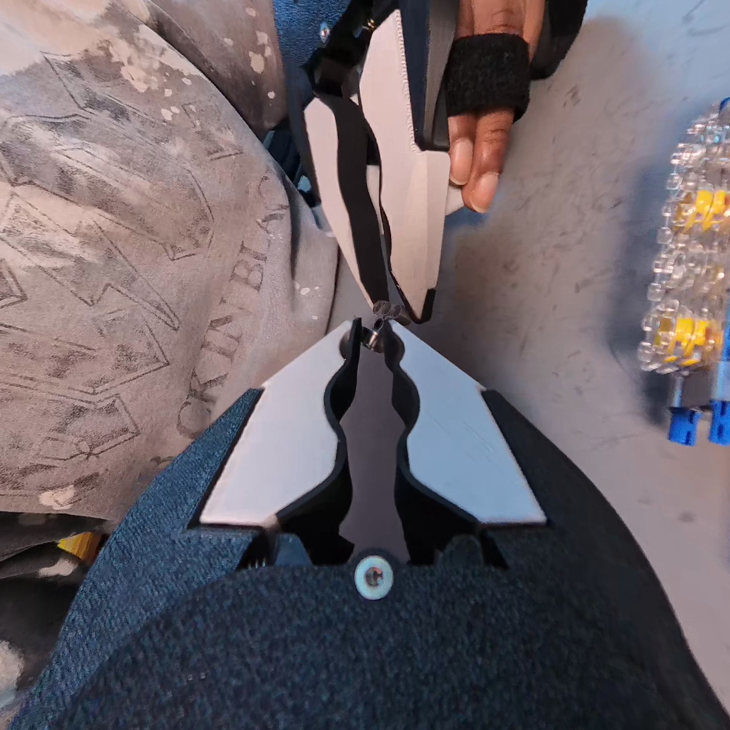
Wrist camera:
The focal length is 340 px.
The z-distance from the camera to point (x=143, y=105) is 24.2 cm.
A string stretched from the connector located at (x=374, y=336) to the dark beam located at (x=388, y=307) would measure 1.9 cm.
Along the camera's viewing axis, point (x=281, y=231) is 28.0 cm out.
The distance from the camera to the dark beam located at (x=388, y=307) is 15.7 cm.
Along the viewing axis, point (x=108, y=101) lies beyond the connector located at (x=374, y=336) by 8.4 cm.
